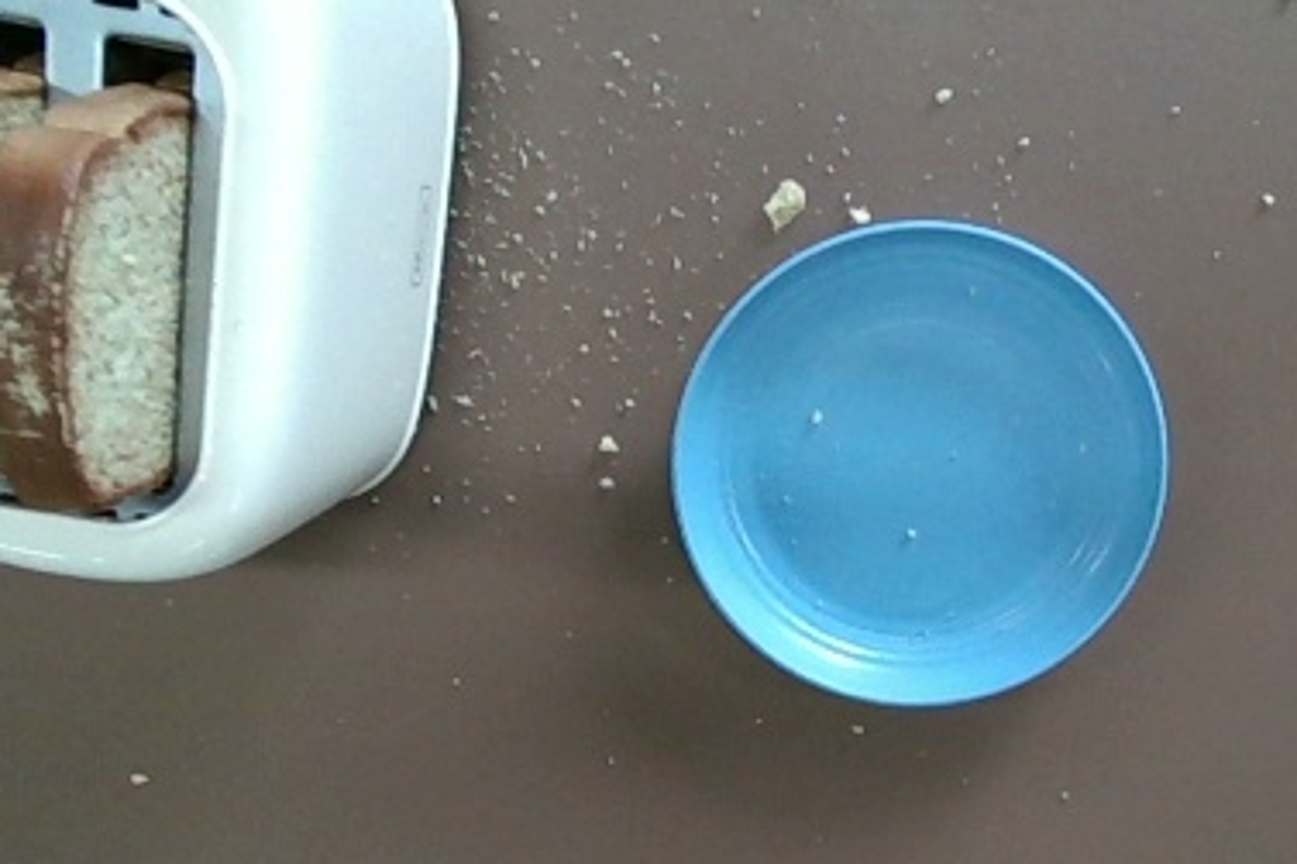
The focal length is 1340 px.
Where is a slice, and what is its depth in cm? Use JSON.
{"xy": [84, 249], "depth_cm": 31.7}
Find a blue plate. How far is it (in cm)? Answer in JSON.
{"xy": [923, 445], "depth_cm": 54.7}
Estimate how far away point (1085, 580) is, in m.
0.548
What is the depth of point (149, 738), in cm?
58.2
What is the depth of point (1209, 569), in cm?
56.6
